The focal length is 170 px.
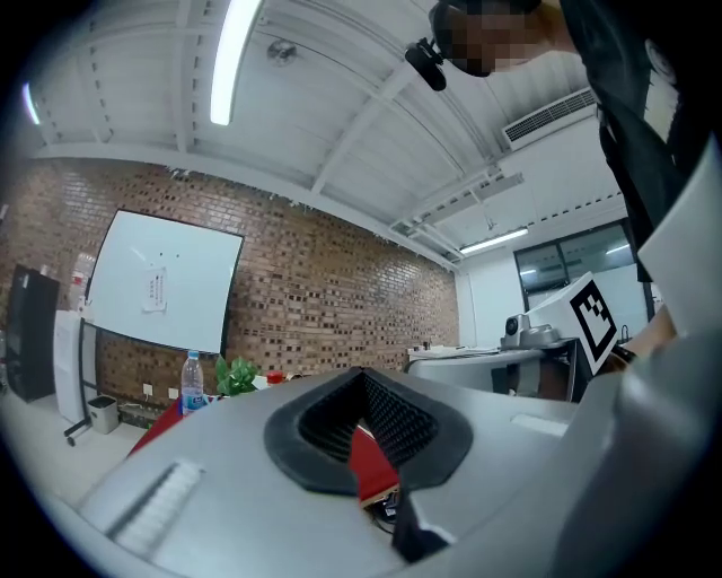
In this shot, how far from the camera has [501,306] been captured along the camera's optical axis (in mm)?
2936

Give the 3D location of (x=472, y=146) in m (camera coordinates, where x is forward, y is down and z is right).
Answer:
(1.383, -1.593, 1.258)

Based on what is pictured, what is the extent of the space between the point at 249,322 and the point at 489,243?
4073 millimetres

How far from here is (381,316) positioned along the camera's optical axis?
2.256 metres

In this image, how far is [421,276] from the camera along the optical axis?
2.995m

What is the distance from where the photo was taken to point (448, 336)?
3195mm

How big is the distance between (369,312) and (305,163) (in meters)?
2.054

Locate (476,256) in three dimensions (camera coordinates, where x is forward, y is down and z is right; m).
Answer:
(3.525, -0.710, 2.729)

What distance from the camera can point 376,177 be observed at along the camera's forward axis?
199.5cm

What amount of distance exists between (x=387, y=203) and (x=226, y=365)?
2.681 m

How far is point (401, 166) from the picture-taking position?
180.6cm

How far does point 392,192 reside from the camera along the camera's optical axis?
223.8 cm

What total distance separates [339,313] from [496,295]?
334.4 cm

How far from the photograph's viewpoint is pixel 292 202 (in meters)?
1.815

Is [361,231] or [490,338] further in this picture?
[490,338]

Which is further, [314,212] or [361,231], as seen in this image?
[361,231]

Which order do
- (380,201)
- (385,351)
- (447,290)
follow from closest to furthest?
1. (385,351)
2. (380,201)
3. (447,290)

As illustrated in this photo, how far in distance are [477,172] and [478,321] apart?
2.985 metres

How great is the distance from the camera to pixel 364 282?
7.217 ft

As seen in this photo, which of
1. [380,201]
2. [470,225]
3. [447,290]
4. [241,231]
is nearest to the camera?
[241,231]

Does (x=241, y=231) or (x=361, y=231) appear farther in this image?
(x=361, y=231)

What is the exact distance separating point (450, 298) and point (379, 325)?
220.9cm

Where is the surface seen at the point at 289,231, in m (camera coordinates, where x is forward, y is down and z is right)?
(1.734, -0.602, -0.781)
